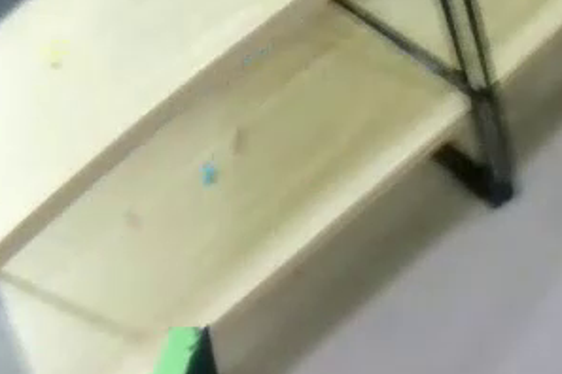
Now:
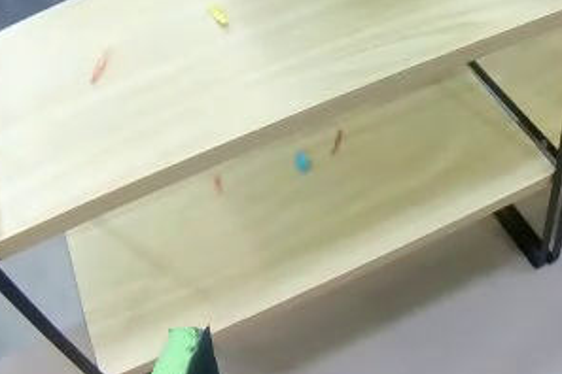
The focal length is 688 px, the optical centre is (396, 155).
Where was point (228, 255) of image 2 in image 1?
[159, 289]
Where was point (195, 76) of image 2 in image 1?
[35, 124]
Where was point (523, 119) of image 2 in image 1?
[427, 58]
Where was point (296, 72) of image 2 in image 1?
[122, 89]
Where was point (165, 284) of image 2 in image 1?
[107, 334]
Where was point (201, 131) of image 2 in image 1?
[42, 179]
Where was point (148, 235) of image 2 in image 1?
[83, 289]
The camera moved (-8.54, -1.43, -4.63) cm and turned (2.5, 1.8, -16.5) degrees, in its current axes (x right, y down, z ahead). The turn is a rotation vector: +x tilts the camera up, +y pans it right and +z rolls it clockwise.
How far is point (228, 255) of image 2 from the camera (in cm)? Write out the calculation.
In image 1: (159, 289)
Lens distortion: too large to triangulate
Depth by eye ≈ 52.7 cm
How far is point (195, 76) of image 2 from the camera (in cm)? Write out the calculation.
In image 1: (35, 124)
Lens distortion: too large to triangulate
Depth by eye ≈ 39.5 cm
